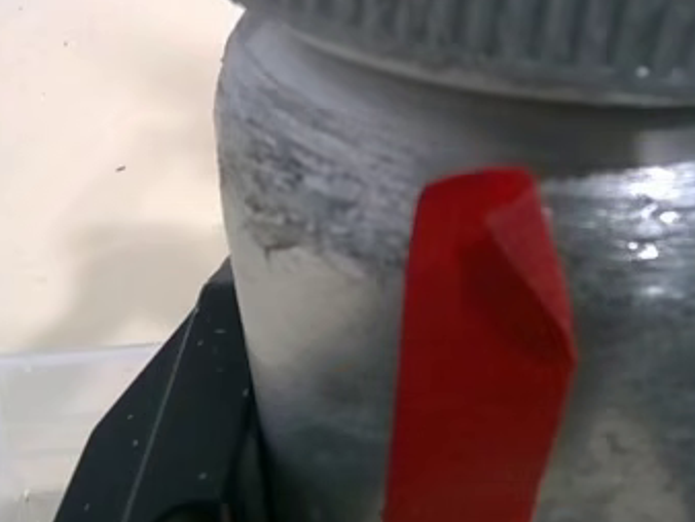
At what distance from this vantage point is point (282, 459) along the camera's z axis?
0.06 metres

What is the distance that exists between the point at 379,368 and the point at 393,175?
1.3 cm

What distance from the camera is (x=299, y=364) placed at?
0.192 feet

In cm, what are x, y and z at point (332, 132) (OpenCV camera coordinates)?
(-0.1, -0.9, 5.5)

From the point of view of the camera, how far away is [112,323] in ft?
1.05

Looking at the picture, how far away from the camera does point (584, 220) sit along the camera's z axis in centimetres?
5.2

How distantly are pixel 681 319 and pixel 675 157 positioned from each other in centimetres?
1.1

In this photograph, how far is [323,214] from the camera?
2.18 inches

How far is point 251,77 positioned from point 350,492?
0.03 meters

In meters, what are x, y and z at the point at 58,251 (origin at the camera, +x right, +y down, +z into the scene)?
(-0.123, -0.004, 0.358)

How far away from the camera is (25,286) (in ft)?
1.12

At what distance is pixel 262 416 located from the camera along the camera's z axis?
0.07 m

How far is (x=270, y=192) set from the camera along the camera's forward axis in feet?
0.19

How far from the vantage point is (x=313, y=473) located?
0.06 metres

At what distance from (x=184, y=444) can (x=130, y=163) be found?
0.37 meters

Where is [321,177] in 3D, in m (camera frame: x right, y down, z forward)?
(-0.002, -0.006, 0.055)

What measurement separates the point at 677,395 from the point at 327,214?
0.087ft
